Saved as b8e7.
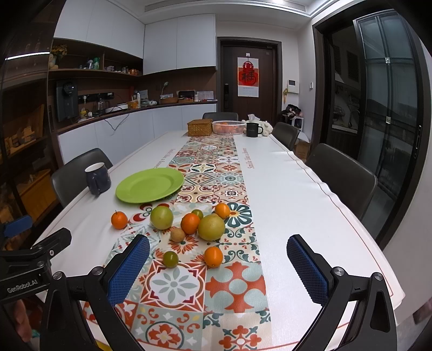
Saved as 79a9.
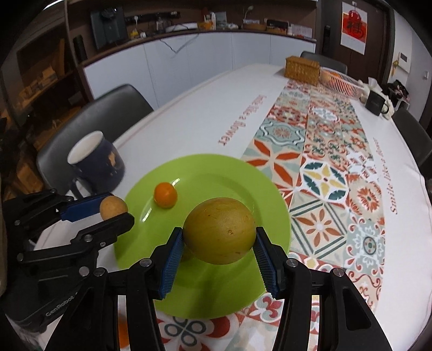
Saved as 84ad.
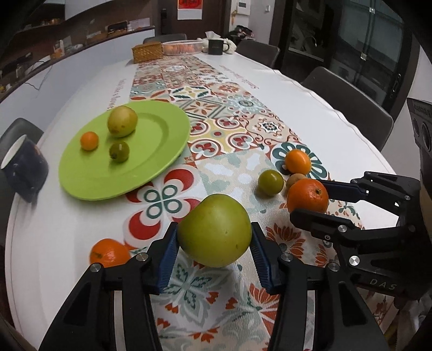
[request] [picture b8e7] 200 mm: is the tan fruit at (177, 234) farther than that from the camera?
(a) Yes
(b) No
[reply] a
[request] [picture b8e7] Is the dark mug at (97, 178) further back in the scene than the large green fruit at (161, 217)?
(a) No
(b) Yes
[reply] b
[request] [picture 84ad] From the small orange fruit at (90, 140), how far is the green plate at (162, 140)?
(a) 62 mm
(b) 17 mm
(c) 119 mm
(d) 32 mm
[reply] c
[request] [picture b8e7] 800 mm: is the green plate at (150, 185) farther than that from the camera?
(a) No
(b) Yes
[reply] a
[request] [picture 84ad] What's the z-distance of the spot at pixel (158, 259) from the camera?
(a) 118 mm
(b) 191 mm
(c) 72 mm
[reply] c
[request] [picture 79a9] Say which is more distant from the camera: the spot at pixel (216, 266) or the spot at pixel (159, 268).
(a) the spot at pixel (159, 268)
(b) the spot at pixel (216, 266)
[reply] b
